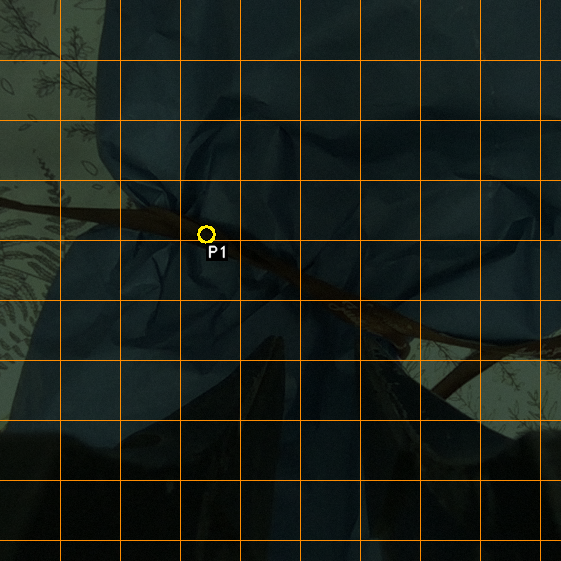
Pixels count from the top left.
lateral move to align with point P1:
left 3.7 centimeters
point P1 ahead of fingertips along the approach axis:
3.9 centimeters
